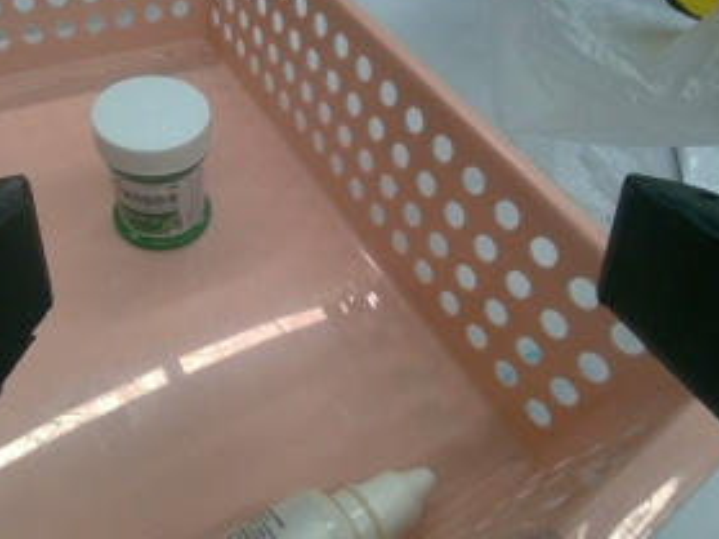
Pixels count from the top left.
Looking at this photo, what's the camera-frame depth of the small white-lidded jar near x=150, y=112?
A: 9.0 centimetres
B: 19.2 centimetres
B: 19.2 centimetres
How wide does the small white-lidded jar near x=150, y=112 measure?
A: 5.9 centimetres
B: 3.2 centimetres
B: 3.2 centimetres
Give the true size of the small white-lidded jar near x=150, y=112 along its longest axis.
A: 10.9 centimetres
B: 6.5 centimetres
B: 6.5 centimetres
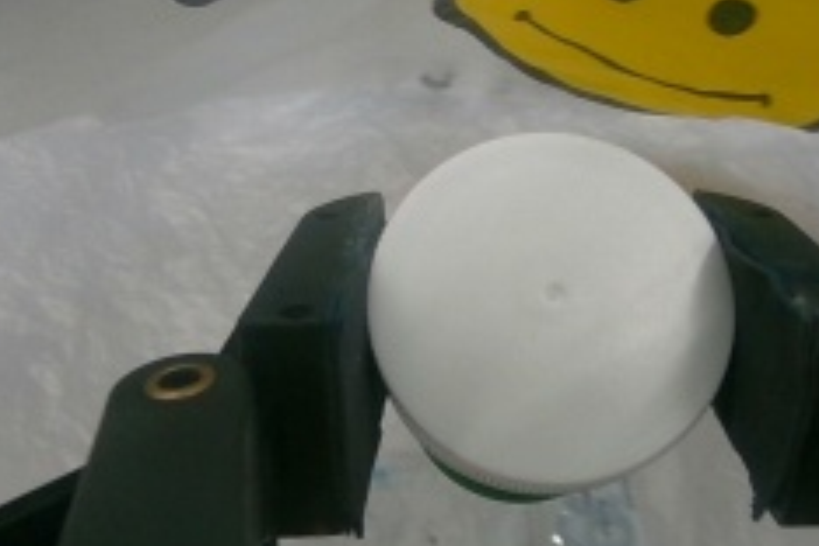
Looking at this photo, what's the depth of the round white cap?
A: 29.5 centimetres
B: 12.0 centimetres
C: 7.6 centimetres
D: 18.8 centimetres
C: 7.6 centimetres
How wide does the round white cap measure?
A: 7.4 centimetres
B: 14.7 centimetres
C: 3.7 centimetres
C: 3.7 centimetres
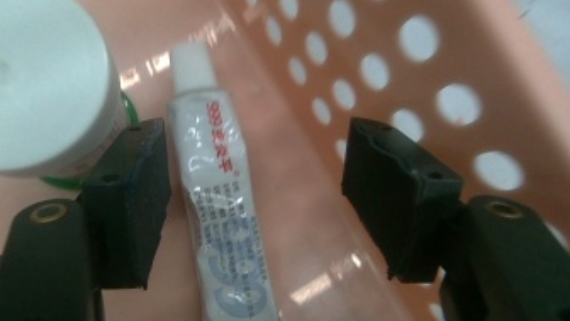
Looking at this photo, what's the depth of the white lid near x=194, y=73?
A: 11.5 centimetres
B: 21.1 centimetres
A: 11.5 centimetres
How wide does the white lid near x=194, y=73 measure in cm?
1.2 centimetres
